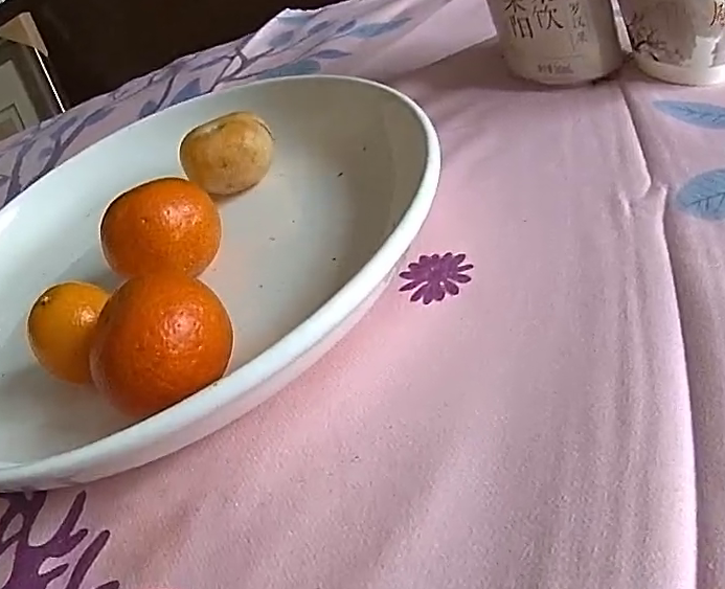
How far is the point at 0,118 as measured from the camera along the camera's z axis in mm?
1093

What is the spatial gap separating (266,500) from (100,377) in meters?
0.06

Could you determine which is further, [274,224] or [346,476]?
[274,224]

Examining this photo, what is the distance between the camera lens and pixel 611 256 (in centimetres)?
20.3

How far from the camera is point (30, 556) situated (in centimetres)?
17.1

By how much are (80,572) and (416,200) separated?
0.15 m

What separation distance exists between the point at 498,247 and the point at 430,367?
2.30 inches

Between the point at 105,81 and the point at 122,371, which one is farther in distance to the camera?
the point at 105,81

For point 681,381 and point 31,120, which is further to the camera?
point 31,120

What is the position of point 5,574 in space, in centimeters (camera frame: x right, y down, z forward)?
(-11.2, 8.7, 16.7)

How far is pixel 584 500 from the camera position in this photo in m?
0.14

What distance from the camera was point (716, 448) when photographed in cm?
14.1

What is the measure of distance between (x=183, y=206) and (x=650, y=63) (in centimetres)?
23.6

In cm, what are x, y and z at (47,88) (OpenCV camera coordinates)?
(-54.4, -41.7, 106.7)

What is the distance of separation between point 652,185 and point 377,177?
0.11 meters

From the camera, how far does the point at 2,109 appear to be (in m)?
1.08

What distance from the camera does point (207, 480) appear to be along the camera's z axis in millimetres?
178

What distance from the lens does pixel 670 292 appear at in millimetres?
184

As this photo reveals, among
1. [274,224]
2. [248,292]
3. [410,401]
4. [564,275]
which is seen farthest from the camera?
[274,224]

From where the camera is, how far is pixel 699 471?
0.14m

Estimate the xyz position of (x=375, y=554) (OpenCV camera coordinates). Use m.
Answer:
(0.005, 0.061, 0.146)

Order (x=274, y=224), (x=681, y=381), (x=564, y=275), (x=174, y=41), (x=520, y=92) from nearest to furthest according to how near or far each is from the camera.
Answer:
(x=681, y=381)
(x=564, y=275)
(x=274, y=224)
(x=520, y=92)
(x=174, y=41)
